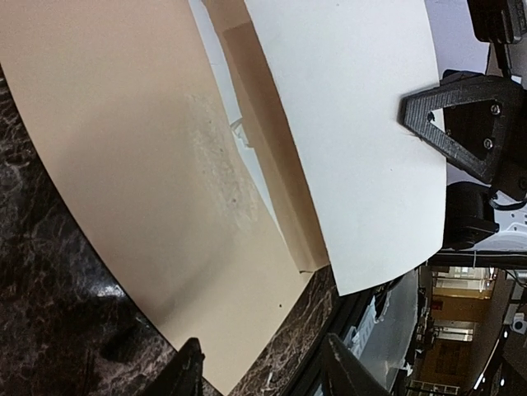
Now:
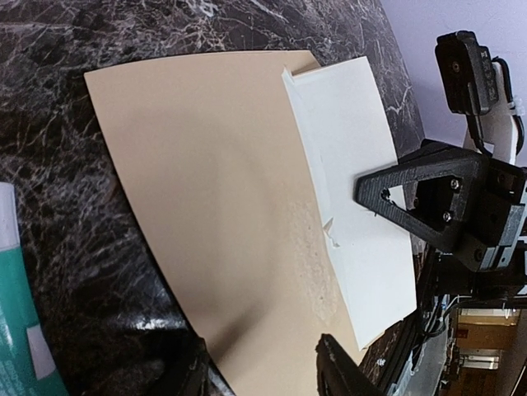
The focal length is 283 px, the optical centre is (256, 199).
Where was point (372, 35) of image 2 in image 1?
out of view
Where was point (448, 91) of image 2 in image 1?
moved
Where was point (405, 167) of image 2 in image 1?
moved
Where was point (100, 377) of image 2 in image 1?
on the gripper
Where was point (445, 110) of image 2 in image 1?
hidden
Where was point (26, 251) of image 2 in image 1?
on the gripper
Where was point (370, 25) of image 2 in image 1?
out of view
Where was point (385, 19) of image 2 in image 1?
out of view
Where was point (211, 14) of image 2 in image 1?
out of view
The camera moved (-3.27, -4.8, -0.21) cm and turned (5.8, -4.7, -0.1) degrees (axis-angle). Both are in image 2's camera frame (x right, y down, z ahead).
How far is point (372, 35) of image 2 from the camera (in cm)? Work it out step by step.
Match in image 1: out of view, so can't triangulate
Depth ≈ 28.1 cm
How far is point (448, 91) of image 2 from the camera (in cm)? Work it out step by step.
Match in image 1: it moved, so can't triangulate
Depth ≈ 15.3 cm
